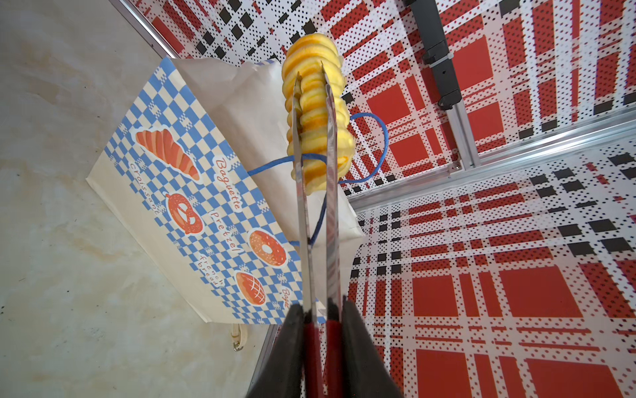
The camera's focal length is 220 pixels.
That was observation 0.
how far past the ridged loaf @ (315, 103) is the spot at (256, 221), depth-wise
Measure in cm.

7.4

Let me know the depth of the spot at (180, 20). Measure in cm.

46.4

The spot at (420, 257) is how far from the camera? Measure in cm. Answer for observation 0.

45.7

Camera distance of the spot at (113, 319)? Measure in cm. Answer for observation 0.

30.3

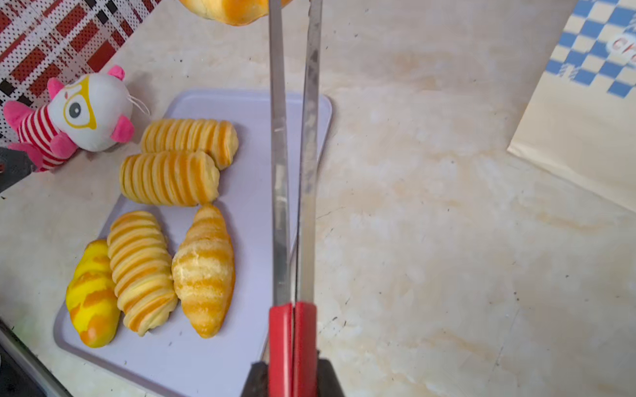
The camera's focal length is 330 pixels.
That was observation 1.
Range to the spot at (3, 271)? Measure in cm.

43.2

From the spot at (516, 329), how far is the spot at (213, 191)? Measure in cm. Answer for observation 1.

33.2

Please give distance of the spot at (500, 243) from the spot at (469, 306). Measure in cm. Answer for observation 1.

6.7

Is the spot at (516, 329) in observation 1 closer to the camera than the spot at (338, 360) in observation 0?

no

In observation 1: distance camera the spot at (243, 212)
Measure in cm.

40.1

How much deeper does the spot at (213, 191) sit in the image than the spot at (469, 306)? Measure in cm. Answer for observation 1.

7.7

